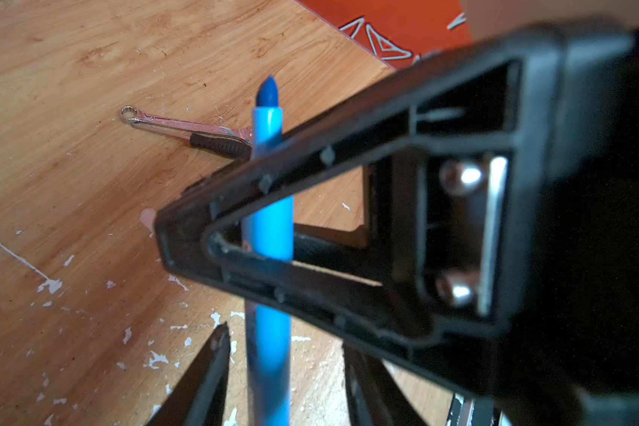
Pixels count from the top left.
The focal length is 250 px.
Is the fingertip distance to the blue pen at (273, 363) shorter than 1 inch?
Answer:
Yes
